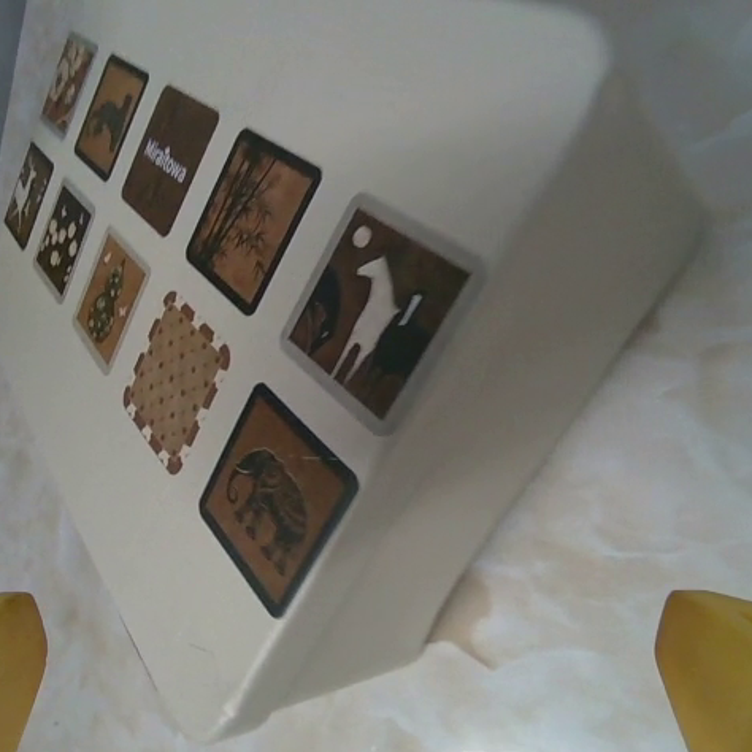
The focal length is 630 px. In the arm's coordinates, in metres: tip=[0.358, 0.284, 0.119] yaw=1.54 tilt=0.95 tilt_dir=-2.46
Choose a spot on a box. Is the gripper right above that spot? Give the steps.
Box: at (318, 318)
Spot straight below the gripper: (610, 576)
Gap right in the picture ≈ -0.027 m
Gap up in the picture ≈ 0.058 m
Picture right, in the arm's axes = (cos(yaw), sin(yaw)) = (cos(1.54), sin(1.54)) = (0.031, 1.000)
Picture up, in the arm's axes = (-sin(yaw), cos(yaw)) = (-1.000, 0.031)
Move = gap right × picture right + gap up × picture up = -0.027 × (0.031, 1.000) + 0.058 × (-1.000, 0.031) = (-0.059, -0.025) m
Target = tip + move = (0.358, 0.284) + (-0.059, -0.025) = (0.299, 0.259) m
Length of the move = √((-0.059)² + (-0.025)²) = 0.064 m
Lined up (within 0.02 m)? 0.064 ≥ 0.02, so no
